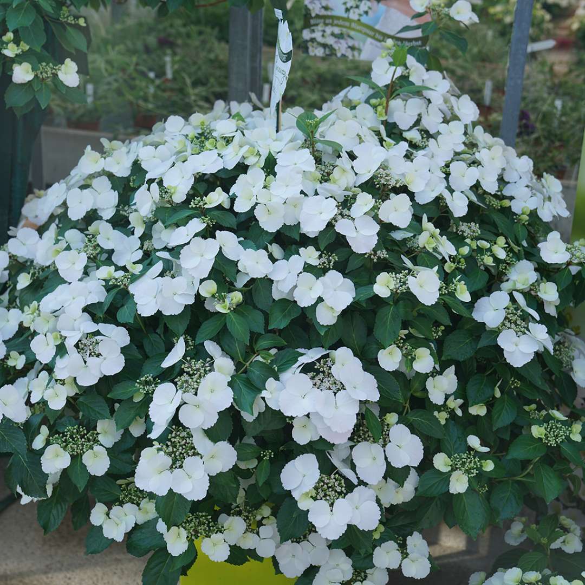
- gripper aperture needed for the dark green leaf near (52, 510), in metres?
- 0.04m
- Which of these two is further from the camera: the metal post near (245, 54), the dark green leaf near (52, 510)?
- The metal post
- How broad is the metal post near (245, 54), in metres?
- 0.06m
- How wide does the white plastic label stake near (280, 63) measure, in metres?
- 0.02m
